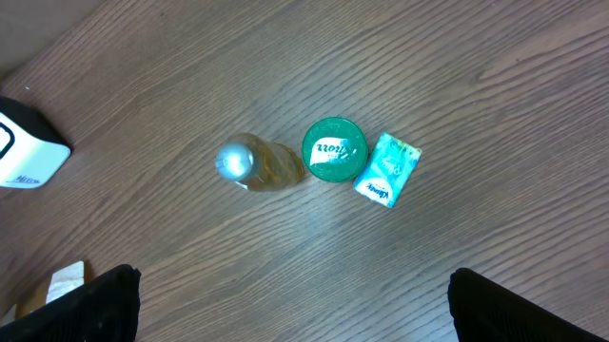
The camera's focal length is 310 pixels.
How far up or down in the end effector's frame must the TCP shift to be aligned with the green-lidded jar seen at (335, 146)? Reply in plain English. The TCP, moving up or down in the gripper frame to center on the green-lidded jar seen at (335, 146), needs to go 3.2 centimetres down.
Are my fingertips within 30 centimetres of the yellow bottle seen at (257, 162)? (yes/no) Yes
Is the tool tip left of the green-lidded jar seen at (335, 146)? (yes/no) Yes
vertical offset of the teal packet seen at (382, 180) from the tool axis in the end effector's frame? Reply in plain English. The up/down move of the end effector in its own frame that lines it up with the teal packet seen at (382, 180) is 8.3 centimetres down.
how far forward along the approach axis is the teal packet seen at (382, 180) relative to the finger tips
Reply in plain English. In the gripper's forward direction, the gap from the tips to the teal packet seen at (382, 180) measures 24.0 centimetres.
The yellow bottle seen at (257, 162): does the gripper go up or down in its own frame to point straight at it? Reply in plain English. In gripper coordinates, pointing straight at the yellow bottle seen at (257, 162) requires the gripper to move down.
